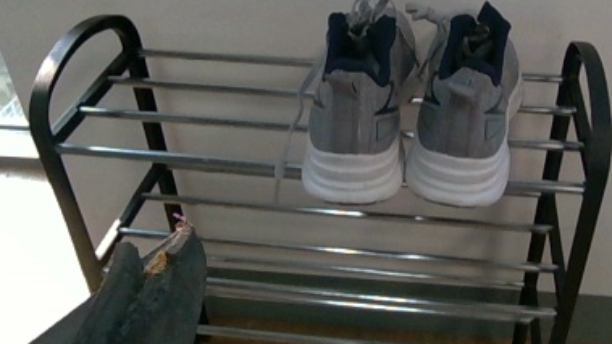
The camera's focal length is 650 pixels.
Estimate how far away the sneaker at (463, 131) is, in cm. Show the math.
Actual size: about 15.2 cm
Opposite edges: (463, 205), (465, 13)
Size in the image = sqrt((465 - 463)^2 + (205 - 13)^2) = 192 px
Depth = focal length * actual size / size in the image = 650 * 15.2 / 192 = 51.5 cm
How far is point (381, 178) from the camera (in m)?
0.515
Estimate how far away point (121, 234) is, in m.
0.732
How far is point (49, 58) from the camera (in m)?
0.542
